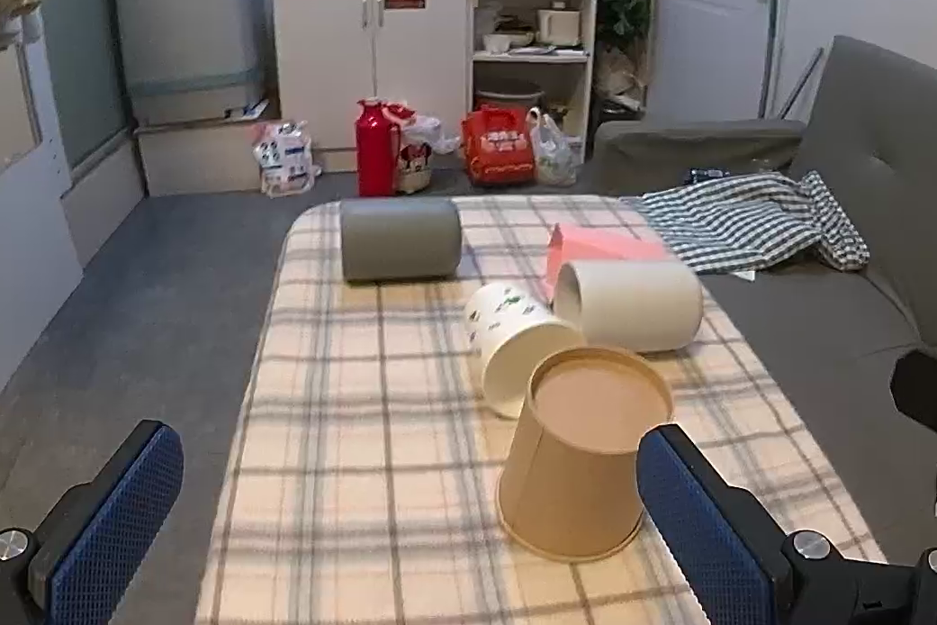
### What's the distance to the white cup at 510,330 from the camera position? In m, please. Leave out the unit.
0.33

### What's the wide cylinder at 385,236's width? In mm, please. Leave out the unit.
68

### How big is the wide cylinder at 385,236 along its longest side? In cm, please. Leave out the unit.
10

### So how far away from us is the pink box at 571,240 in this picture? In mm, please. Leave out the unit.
427

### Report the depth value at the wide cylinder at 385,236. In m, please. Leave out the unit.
0.46

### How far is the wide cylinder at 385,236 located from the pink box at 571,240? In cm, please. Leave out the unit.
15

